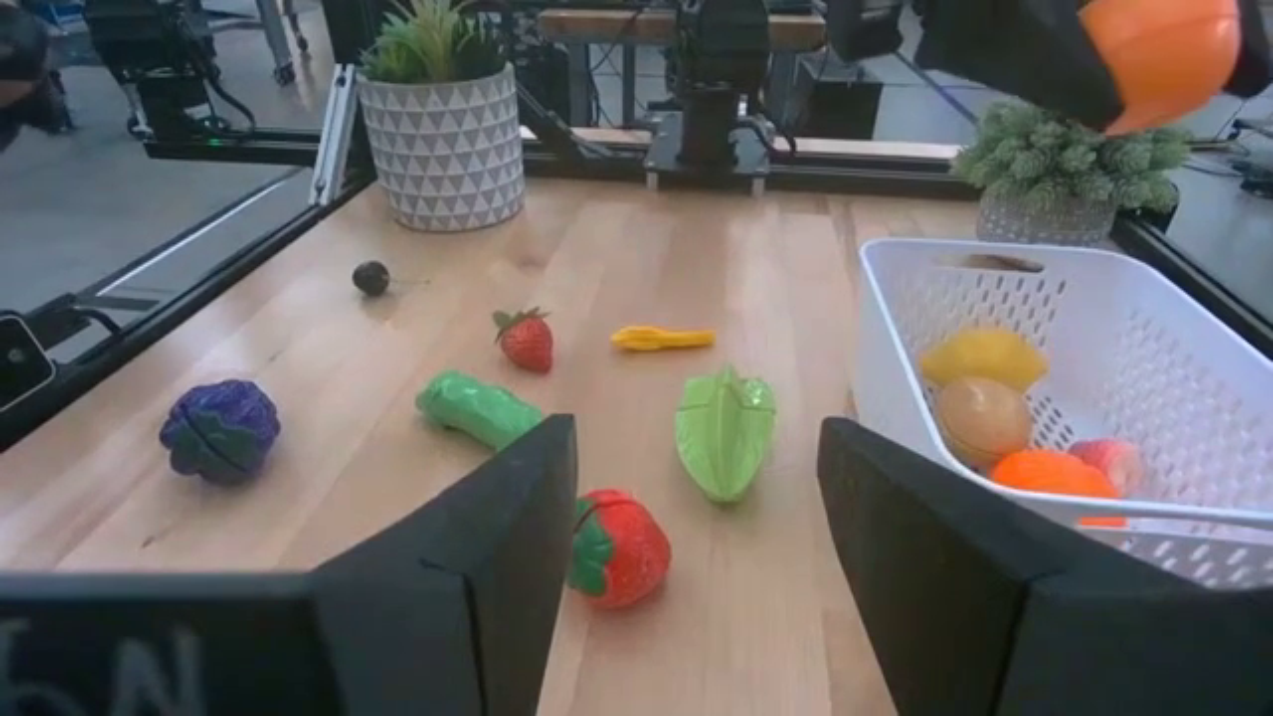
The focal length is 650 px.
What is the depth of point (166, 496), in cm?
31.5
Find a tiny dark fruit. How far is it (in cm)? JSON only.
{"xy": [368, 275], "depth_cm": 46.9}
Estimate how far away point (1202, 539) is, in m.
0.21
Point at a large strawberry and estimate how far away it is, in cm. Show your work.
Position in the image: (621, 559)
Edges: (614, 606), (628, 494)
Span in the image = √((628 − 614)² + (606 − 494)²) = 113 px
Actual span ≈ 4.3 cm
Distance = focal length × actual span ÷ span in the image = 650 × 4.3 ÷ 113 = 24.7 cm
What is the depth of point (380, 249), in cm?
54.3
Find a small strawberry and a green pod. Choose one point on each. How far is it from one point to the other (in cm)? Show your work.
Small strawberry: at (524, 337), depth ≈ 39.2 cm
Green pod: at (470, 406), depth ≈ 33.6 cm
Gap across the image ≈ 4.2 cm
Depth gap = 39.2 − 33.6 = 5.6 cm
Distance = √(gap across the image² + depth gap²) = √(4.2² + 5.6²) = 7.0 cm
